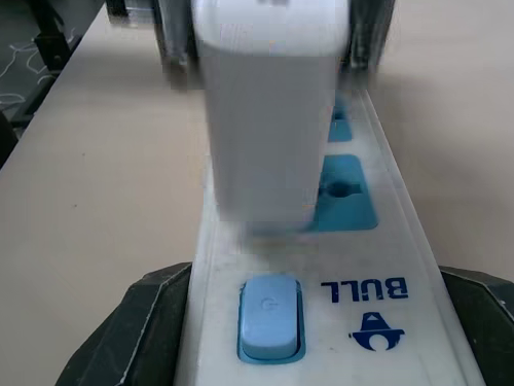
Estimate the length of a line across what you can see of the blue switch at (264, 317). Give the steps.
True span ≈ 1.1 cm
Opposite edges: (241, 317), (297, 317)
Span in the image = 297 − 241 = 56 px
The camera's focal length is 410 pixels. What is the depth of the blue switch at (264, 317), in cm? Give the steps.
Distance from the camera = focal length × true span / span in the image = 410 × 1.1 / 56 = 8.1 cm
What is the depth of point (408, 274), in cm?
8.4
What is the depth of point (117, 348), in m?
0.062
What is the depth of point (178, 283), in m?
0.082
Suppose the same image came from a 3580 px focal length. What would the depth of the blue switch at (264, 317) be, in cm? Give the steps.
Distance from the camera = focal length × true span / span in the image = 3580 × 1.1 / 56 = 70.3 cm
